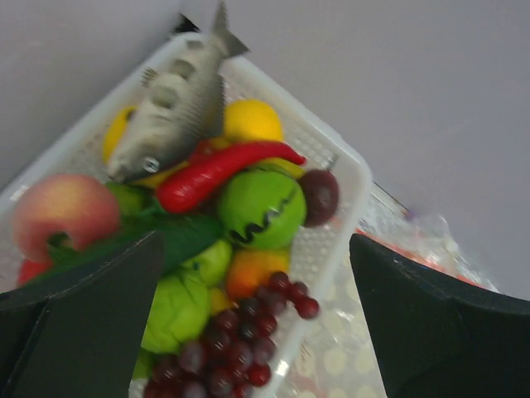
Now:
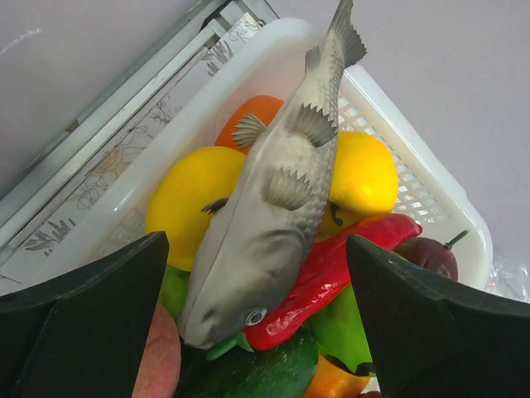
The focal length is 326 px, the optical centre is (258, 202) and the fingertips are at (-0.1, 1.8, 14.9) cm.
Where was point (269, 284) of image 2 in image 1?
[155, 141]
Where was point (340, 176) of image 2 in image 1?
[233, 119]
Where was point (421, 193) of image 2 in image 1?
[307, 138]
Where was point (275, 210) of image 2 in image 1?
[160, 108]
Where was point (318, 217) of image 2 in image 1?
[191, 118]
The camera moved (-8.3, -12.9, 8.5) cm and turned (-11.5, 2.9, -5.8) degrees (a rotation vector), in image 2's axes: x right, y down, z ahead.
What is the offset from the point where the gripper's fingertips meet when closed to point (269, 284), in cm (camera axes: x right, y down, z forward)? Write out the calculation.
Same point in image 1: (155, 141)
Lens distortion: small
Without the rotation = (155, 141) rotated by (11.5, -2.9, 5.8) degrees = (140, 56)
Shift in y = 56 − 284 = -228 px
Pixels from centre = 56 − 202 = -146 px
Depth = (focal length × move down − pixels from centre × move ahead) / shift = (326 × (-12.9) − (-146) × 8.5) / (-228) = (-4205.4 − (-1241)) / (-228) = -2964.4 / (-228) = 13.0 cm
Right of the camera = (x − centre x) × depth / focal length = (269 − 258) × 13.0 / 326 = 0.4 cm
Down from the camera = (y − centre y) × depth / focal length = (284 − 202) × 13.0 / 326 = 3.3 cm
From the fingertips = (right, down, depth) − fingertips = (0.4, 3.3, 13.0) − (-0.1, 1.8, 14.9) = (0.5, 1.5, -1.9) cm
Between the fingers? yes
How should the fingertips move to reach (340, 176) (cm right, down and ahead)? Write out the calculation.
Same point in image 1: (233, 119)
Lens distortion: small
Without the rotation = (233, 119) rotated by (11.5, -2.9, 5.8) degrees = (226, 41)
Shift in y = 41 − 176 = -135 px
Pixels from centre = 41 − 202 = -161 px
Depth = (focal length × move down − pixels from centre × move ahead) / shift = (326 × (-12.9) − (-161) × 8.5) / (-135) = (-4205.4 − (-1368.5)) / (-135) = -2836.9 / (-135) = 21.0 cm
Right of the camera = (x − centre x) × depth / focal length = (340 − 258) × 21.0 / 326 = 5.3 cm
Down from the camera = (y − centre y) × depth / focal length = (176 − 202) × 21.0 / 326 = -1.7 cm
From the fingertips = (right, down, depth) − fingertips = (5.3, -1.7, 21.0) − (-0.1, 1.8, 14.9) = (5.4, -3.5, 6.1) cm
Between the fingers? no
